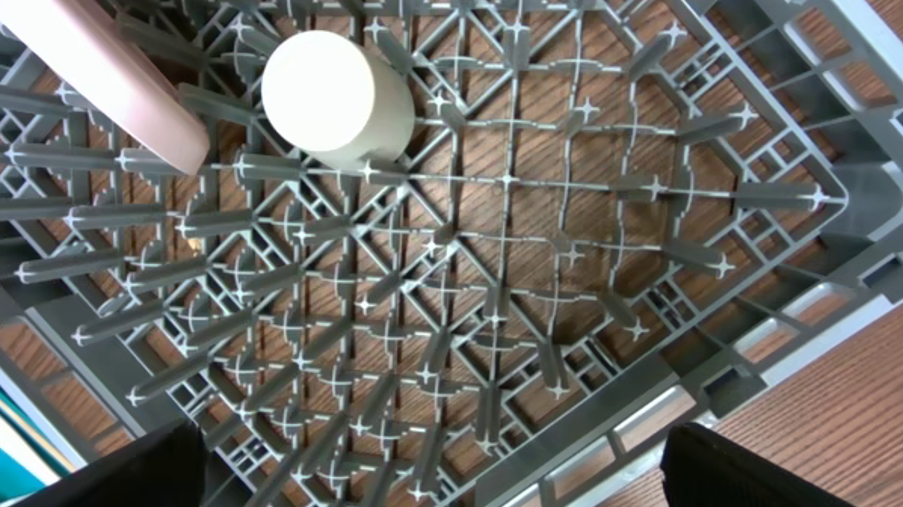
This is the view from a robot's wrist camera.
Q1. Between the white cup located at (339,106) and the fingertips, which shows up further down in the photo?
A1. The fingertips are further down in the photo.

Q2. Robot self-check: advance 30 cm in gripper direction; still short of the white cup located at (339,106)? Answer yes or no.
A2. No.

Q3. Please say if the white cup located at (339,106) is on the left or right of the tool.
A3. My answer: left.

